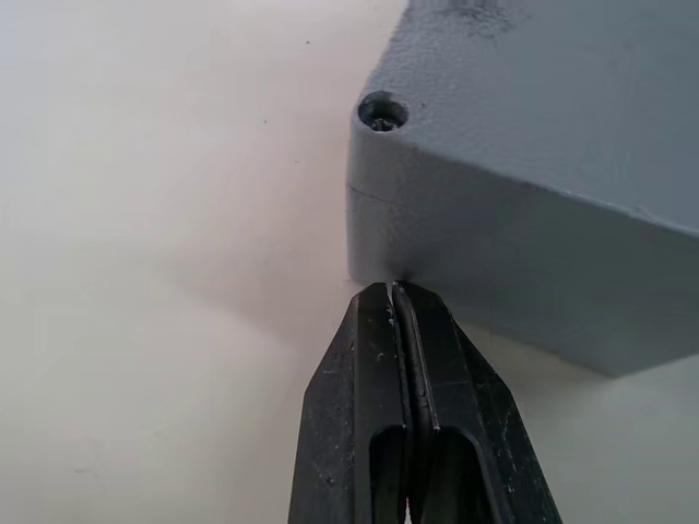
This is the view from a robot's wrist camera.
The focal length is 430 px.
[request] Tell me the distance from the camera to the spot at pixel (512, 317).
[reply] About 9.0 cm.
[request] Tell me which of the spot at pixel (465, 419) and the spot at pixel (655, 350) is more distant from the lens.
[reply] The spot at pixel (655, 350).
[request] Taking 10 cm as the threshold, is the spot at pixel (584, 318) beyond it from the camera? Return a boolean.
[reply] False
